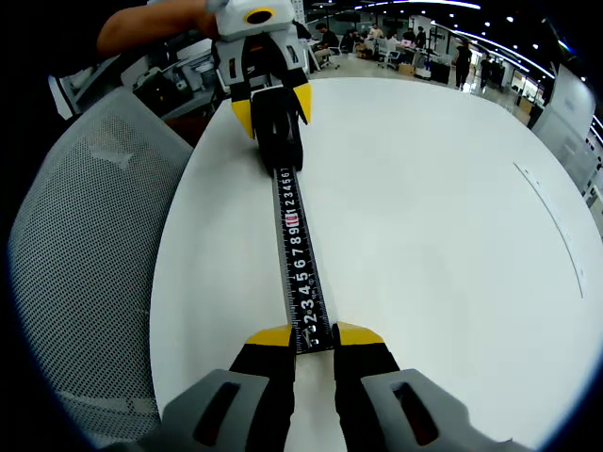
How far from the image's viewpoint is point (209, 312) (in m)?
0.138

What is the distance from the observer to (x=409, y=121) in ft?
0.902

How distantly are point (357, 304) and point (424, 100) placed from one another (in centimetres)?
50.2

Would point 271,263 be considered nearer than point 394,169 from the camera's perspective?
Yes

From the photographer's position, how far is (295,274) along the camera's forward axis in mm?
137

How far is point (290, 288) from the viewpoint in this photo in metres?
0.132

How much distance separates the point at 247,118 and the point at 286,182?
0.087 m

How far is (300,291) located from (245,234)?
7.9 centimetres

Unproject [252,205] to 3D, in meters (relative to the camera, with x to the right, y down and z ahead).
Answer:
(-0.057, -0.027, 0.194)

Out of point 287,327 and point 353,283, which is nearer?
point 287,327

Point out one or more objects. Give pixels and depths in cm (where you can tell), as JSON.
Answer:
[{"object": "mesh office chair", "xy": [85, 245]}, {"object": "case", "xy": [279, 132], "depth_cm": 17.4}, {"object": "blade", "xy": [296, 263], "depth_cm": 14.1}]

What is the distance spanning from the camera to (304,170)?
0.215 metres

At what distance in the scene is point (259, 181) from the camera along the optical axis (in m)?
0.214

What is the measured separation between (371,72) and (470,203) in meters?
4.172

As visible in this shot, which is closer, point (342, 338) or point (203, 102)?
point (342, 338)

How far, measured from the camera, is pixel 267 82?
29.69 inches

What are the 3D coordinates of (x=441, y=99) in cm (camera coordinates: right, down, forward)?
(36.9, -37.1, 37.1)

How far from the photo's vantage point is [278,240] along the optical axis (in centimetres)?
16.3
